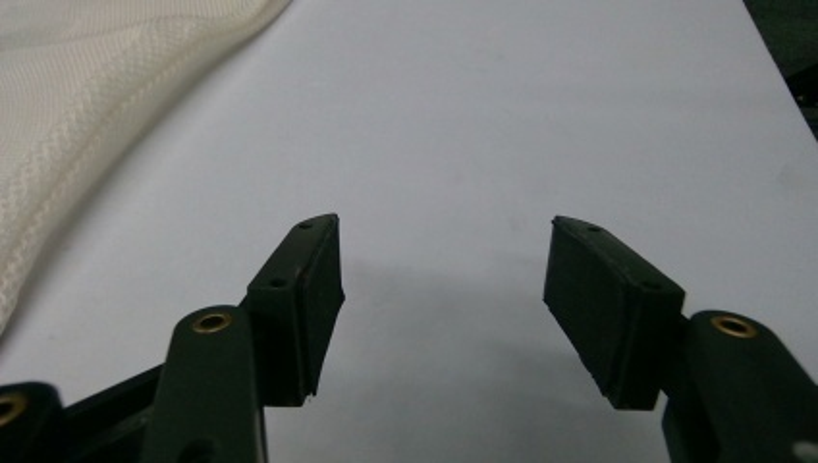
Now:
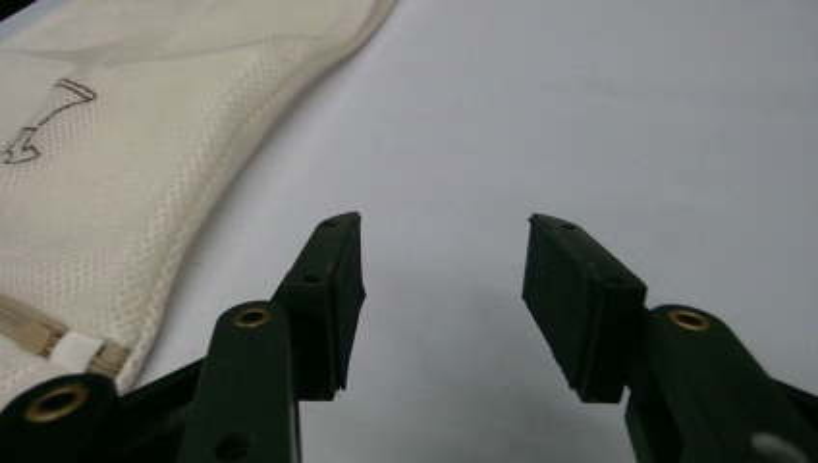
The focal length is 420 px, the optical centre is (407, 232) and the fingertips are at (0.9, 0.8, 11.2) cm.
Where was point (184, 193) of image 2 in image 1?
[44, 170]
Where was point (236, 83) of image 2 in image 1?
[111, 59]
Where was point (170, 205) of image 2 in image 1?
[26, 183]
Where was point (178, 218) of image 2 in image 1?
[36, 197]
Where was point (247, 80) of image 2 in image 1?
[125, 56]
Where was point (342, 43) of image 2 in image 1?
[238, 24]
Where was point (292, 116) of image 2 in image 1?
[183, 98]
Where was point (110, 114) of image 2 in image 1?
out of view
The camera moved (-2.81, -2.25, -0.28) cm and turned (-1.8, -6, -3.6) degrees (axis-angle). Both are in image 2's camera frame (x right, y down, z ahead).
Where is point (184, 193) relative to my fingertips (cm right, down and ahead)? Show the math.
Same point in image 1: (44, 170)
Lens distortion: small
With the camera's turn undone = (44, 170) rotated by (1.8, 6, 3.6) degrees = (117, 142)
Shift in x = 117 − 184 = -67 px
Pixels from centre = 117 − 407 = -290 px
Depth = (focal length × move right − pixels from centre × move ahead) / shift = (420 × (-2.81) − (-290) × (-0.28)) / (-67) = (-1180.2 − 81.2) / (-67) = -1261.4 / (-67) = 18.8 cm
Right of the camera = (x − centre x) × depth / focal length = (184 − 407) × 18.8 / 420 = -10.0 cm
Down from the camera = (y − centre y) × depth / focal length = (193 − 232) × 18.8 / 420 = -1.7 cm
From the fingertips = (right, down, depth) − fingertips = (-10.0, -1.7, 18.8) − (0.9, 0.8, 11.2) = (-10.9, -2.5, 7.6) cm
Is that point where the fingertips would close? no
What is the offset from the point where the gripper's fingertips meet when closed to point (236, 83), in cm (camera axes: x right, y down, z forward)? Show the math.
Same point in image 1: (111, 59)
Lens distortion: small
With the camera's turn undone = (111, 59) rotated by (1.8, 6, 3.6) degrees = (180, 39)
Shift in x = 180 − 236 = -56 px
Pixels from centre = 180 − 407 = -227 px
Depth = (focal length × move right − pixels from centre × move ahead) / shift = (420 × (-2.81) − (-227) × (-0.28)) / (-56) = (-1180.2 − 63.56) / (-56) = -1243.76 / (-56) = 22.2 cm
Right of the camera = (x − centre x) × depth / focal length = (236 − 407) × 22.2 / 420 = -9.0 cm
Down from the camera = (y − centre y) × depth / focal length = (83 − 232) × 22.2 / 420 = -7.9 cm
From the fingertips = (right, down, depth) − fingertips = (-9.0, -7.9, 22.2) − (0.9, 0.8, 11.2) = (-9.9, -8.7, 11.0) cm
Is that point where the fingertips would close? no
